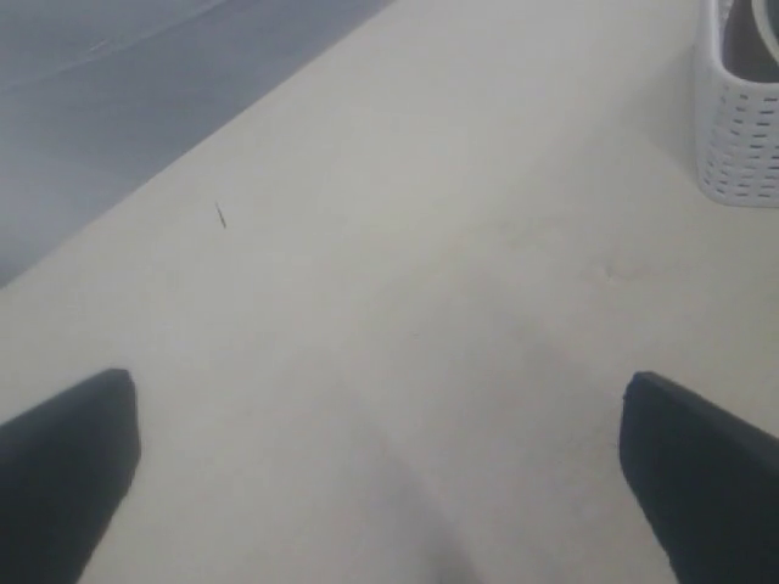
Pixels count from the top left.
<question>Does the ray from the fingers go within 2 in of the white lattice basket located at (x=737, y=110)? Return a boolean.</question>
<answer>False</answer>
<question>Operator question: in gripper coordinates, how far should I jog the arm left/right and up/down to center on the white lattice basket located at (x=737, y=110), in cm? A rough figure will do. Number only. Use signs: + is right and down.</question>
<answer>14, -4</answer>
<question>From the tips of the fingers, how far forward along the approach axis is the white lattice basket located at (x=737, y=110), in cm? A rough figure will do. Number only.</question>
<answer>15</answer>
